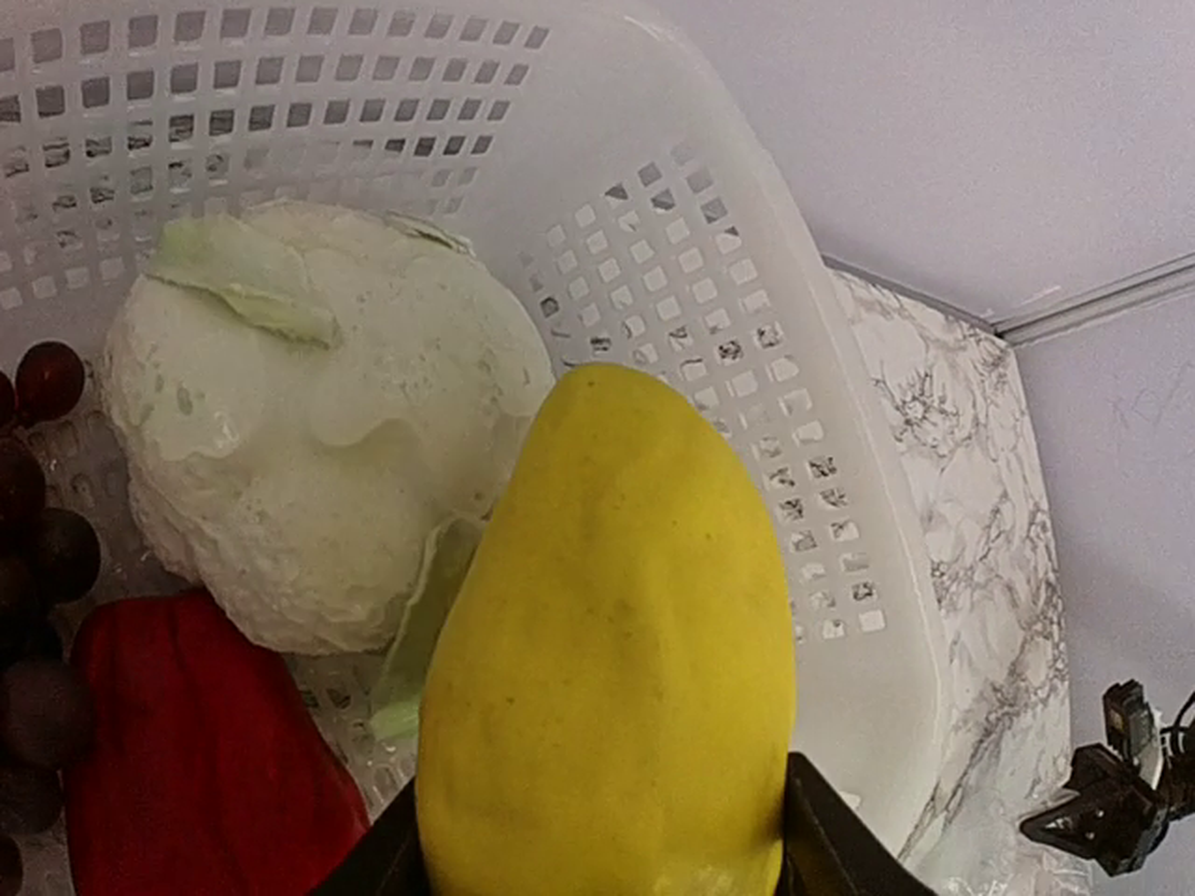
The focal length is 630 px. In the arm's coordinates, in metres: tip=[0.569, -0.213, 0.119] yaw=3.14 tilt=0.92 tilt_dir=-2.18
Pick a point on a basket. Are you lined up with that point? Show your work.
Basket: at (747, 280)
Where the gripper would land, going straight down: (615, 788)
Gap right in the picture ≈ 0.062 m
Gap up in the picture ≈ 0.123 m
Picture right, in the arm's axes = (cos(yaw), sin(yaw)) = (cos(3.14), sin(3.14)) = (-1.000, 0.002)
Picture up, in the arm's axes = (-sin(yaw), cos(yaw)) = (-0.002, -1.000)
Move = gap right × picture right + gap up × picture up = 0.062 × (-1.000, 0.002) + 0.123 × (-0.002, -1.000) = (-0.062, -0.123) m
New position = tip + move = (0.569, -0.213) + (-0.062, -0.123) = (0.507, -0.336) m
Distance to move = √((-0.062)² + (-0.123)²) = 0.138 m
Lined up (within 0.02 m)? 0.138 ≥ 0.02, so no
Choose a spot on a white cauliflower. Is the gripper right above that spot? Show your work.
White cauliflower: at (309, 439)
Where the gripper would land, going straight down: (615, 788)
Gap right in the picture ≈ -0.047 m
Gap up in the picture ≈ 0.057 m
Picture right, in the arm's axes = (cos(yaw), sin(yaw)) = (cos(3.14), sin(3.14)) = (-1.000, 0.002)
Picture up, in the arm's axes = (-sin(yaw), cos(yaw)) = (-0.002, -1.000)
Move = gap right × picture right + gap up × picture up = -0.047 × (-1.000, 0.002) + 0.057 × (-0.002, -1.000) = (0.047, -0.057) m
New position = tip + move = (0.569, -0.213) + (0.047, -0.057) = (0.616, -0.270) m
Distance to move = √(0.047² + (-0.057)²) = 0.074 m
Lined up (within 0.02 m)? 0.074 ≥ 0.02, so no
